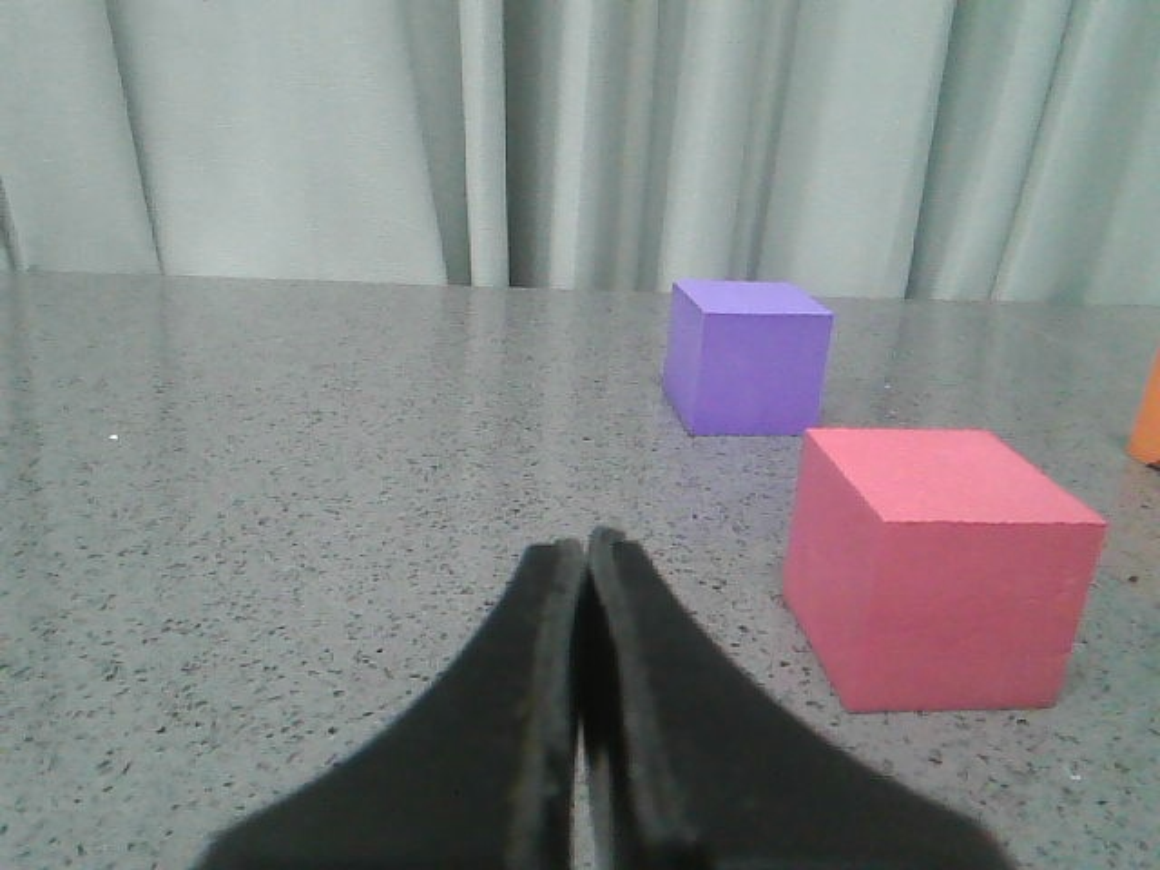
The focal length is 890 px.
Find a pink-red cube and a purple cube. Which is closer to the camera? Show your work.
Pink-red cube: at (939, 560), depth ≈ 22.6 cm
Purple cube: at (747, 339), depth ≈ 39.8 cm
Compare the depths: 22.6 < 39.8
Closer: pink-red cube
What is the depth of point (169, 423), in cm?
39.4
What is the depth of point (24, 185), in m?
0.595
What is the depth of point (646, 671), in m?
0.083
